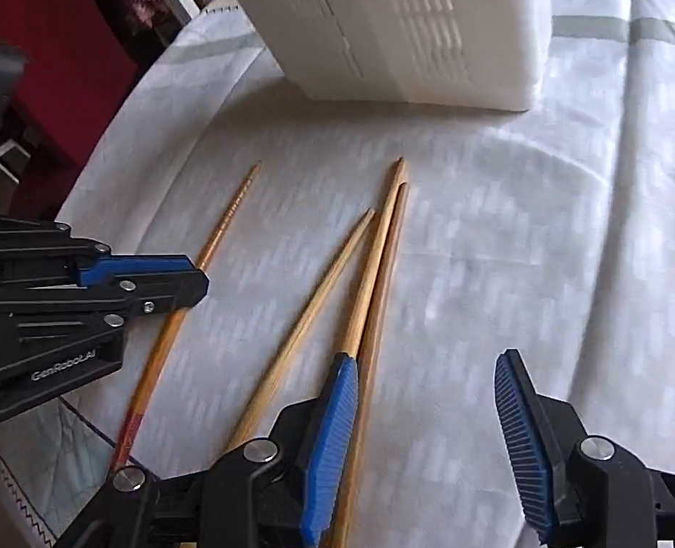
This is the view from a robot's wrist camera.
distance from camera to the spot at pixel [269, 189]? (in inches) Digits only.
8.8
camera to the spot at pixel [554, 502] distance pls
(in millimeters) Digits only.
64
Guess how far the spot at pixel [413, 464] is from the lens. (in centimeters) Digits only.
14.2
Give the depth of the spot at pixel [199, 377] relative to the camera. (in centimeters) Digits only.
19.5
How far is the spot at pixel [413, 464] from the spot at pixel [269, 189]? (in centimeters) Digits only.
14.7
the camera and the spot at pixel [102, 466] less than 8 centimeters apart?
no
